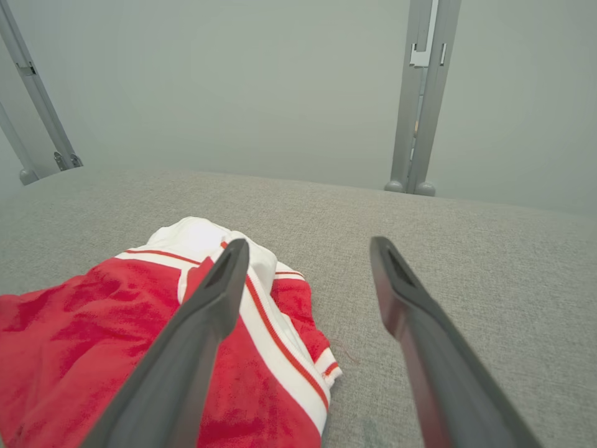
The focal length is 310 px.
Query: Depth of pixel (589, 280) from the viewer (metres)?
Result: 0.242 metres.
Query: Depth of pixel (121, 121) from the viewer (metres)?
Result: 0.824 metres.
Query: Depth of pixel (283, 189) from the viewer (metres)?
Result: 0.414 metres.
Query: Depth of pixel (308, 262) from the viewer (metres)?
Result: 0.273 metres.
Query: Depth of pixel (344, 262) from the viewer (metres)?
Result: 0.271 metres.
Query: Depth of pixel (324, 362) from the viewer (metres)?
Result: 0.184 metres.
